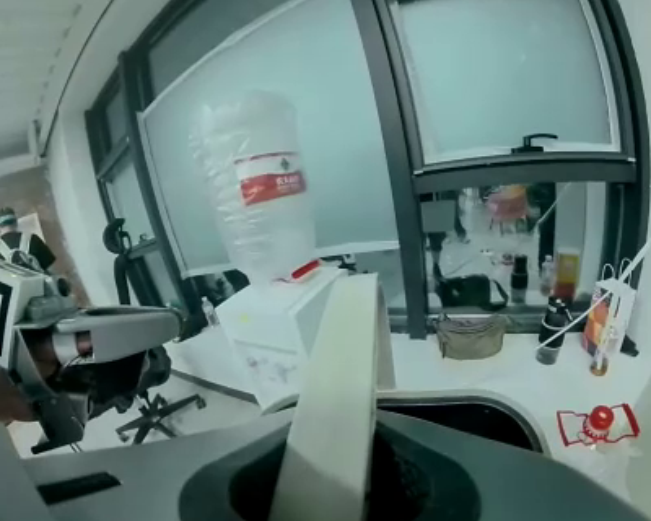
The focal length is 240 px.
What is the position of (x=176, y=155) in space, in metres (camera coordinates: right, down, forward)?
(-0.971, -0.702, 1.436)

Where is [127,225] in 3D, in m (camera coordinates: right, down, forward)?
(-1.849, -0.362, 1.968)

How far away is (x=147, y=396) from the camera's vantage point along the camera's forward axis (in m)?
1.119

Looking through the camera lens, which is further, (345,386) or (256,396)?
(256,396)

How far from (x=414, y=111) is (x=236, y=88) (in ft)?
2.937

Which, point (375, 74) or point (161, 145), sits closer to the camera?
point (375, 74)

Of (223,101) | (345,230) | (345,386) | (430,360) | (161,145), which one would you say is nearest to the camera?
(345,386)

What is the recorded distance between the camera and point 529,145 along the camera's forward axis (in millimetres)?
689

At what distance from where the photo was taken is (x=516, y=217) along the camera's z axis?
2.983 feet

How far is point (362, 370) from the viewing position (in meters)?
0.083

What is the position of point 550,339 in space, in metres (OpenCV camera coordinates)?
(0.724, 0.238, 0.588)

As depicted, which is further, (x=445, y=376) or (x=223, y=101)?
(x=445, y=376)

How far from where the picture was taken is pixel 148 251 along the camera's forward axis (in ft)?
6.111

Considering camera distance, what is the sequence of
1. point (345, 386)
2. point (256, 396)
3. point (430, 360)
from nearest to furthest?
point (345, 386), point (256, 396), point (430, 360)

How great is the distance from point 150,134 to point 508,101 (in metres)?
2.112

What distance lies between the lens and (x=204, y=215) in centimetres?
148.9

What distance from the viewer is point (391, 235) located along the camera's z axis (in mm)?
1045

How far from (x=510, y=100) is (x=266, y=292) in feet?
3.475

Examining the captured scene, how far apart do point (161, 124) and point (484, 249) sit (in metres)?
2.090

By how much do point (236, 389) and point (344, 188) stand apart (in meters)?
1.329

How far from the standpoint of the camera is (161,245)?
65.61 inches

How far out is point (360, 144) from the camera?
0.965m

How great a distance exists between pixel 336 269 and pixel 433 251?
0.603m
